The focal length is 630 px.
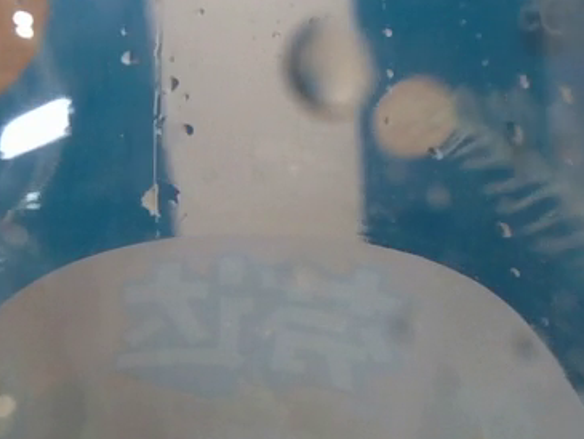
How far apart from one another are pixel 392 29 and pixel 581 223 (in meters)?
0.172

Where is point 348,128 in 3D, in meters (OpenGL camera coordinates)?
(0.035, 0.057, -0.395)

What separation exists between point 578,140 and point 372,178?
128 mm

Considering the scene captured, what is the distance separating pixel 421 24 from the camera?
377mm

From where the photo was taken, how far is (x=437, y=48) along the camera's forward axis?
1.248 feet

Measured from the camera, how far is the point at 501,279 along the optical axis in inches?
16.56

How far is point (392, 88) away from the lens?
0.387 metres

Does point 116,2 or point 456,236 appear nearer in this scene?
point 116,2

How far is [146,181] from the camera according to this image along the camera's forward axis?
0.405 meters

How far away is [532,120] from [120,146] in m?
0.258

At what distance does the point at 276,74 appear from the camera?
38.5 cm

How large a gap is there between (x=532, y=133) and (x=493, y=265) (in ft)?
0.286

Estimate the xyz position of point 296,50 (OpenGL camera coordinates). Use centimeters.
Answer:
(0.3, 10.3, -38.1)

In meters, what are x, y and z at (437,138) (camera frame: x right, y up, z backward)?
(0.090, 0.051, -0.395)

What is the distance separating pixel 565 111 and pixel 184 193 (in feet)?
0.798

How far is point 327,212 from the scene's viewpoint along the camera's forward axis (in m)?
0.411

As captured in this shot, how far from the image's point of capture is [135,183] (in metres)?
0.405

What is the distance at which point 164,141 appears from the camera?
1.306ft

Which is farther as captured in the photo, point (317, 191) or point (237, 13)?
point (317, 191)

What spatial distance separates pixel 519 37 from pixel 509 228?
11.9 centimetres
